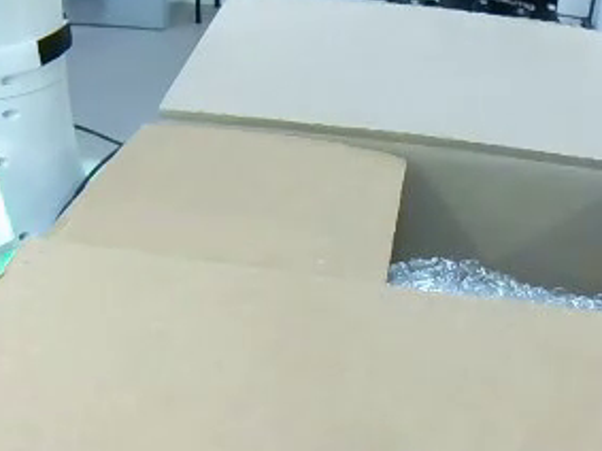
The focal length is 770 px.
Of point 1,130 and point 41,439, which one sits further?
point 1,130

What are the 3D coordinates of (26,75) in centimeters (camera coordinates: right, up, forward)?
(-24.4, 13.5, 64.7)

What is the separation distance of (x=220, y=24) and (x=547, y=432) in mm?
309

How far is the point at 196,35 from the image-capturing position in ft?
12.504

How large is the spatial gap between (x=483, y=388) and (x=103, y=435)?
9.7 centimetres

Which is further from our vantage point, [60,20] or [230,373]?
[60,20]

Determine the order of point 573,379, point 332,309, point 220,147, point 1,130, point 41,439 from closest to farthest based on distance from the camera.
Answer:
point 41,439
point 573,379
point 332,309
point 220,147
point 1,130

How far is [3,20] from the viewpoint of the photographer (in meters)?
0.611

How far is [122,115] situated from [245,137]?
2.651 meters

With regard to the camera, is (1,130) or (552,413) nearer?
(552,413)

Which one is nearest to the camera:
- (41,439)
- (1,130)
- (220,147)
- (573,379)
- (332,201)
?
(41,439)

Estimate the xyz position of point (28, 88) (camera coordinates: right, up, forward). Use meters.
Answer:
(-0.244, 0.124, 0.654)

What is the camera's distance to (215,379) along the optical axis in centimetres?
18.7

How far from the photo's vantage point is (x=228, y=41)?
404mm

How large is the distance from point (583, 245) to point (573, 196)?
0.027m

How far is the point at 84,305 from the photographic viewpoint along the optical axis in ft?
0.691

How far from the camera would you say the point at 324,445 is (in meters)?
0.170

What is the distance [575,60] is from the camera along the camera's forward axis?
1.267ft

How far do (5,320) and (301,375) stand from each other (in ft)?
0.282

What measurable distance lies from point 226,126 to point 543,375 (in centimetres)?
20.7

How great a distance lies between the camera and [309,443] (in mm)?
170

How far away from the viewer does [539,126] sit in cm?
34.3

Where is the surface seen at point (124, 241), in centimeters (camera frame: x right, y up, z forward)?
(-6.3, -0.5, 27.2)
